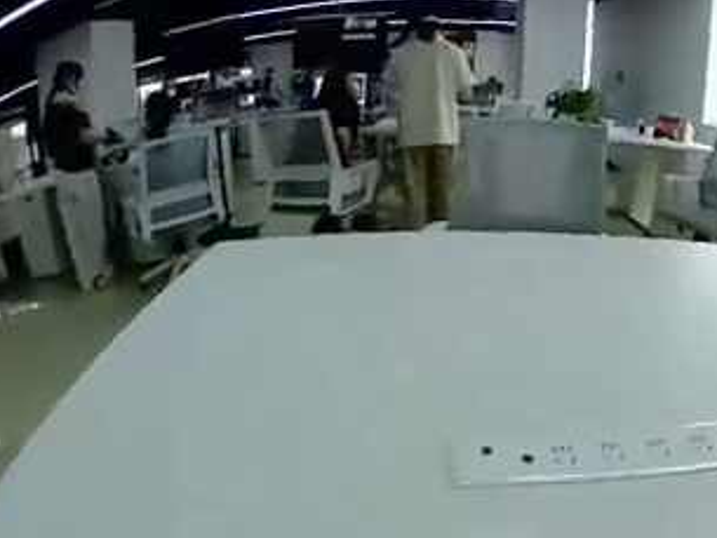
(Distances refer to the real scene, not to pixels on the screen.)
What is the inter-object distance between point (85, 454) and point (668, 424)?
1.812 feet

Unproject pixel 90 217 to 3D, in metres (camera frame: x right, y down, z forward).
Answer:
(-1.905, -0.441, 3.133)

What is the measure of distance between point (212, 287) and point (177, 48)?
316.2 centimetres

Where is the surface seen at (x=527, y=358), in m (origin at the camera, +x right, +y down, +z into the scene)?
(0.173, 0.090, 0.483)

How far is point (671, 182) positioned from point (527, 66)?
315.1cm

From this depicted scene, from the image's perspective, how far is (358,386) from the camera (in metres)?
0.470

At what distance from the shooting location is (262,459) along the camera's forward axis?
0.387 m

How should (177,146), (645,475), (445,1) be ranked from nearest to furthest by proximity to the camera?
(645,475)
(177,146)
(445,1)

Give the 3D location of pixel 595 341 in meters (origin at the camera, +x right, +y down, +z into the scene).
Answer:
(0.261, 0.076, 0.499)

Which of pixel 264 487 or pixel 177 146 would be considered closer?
pixel 264 487

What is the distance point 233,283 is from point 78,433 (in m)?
0.363

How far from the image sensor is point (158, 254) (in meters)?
3.204

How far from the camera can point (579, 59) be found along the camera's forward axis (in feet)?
16.385

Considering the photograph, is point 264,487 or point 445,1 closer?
point 264,487

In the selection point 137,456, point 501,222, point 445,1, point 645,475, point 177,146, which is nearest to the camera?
point 645,475

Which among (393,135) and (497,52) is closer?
(393,135)

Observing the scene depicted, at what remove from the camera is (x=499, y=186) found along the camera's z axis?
151.0 centimetres

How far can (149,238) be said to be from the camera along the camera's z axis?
108.00 inches

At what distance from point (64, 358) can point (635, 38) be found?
19.988ft

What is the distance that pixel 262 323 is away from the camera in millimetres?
625

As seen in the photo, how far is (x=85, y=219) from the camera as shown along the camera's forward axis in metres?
3.122

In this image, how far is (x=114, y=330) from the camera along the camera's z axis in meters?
2.553

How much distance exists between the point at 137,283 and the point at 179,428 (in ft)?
10.058
